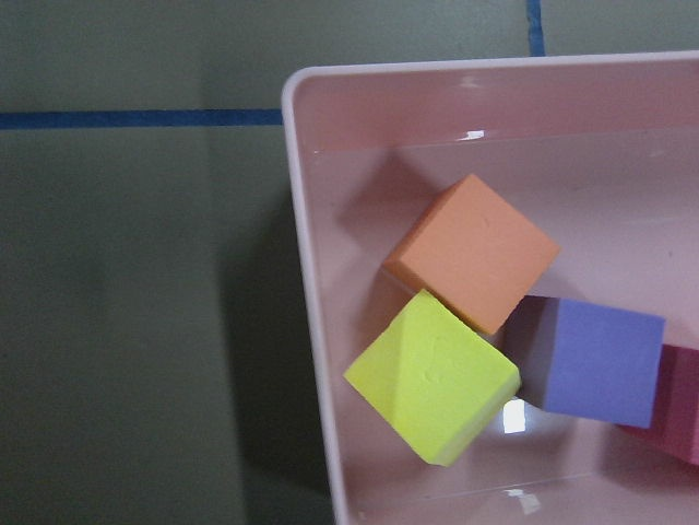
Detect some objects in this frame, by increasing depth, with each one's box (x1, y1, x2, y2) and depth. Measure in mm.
- yellow cube: [344, 290, 520, 466], 269 mm
- orange cube: [383, 175, 560, 334], 277 mm
- blue cube: [503, 296, 665, 428], 280 mm
- pink plastic bin: [283, 51, 699, 525], 342 mm

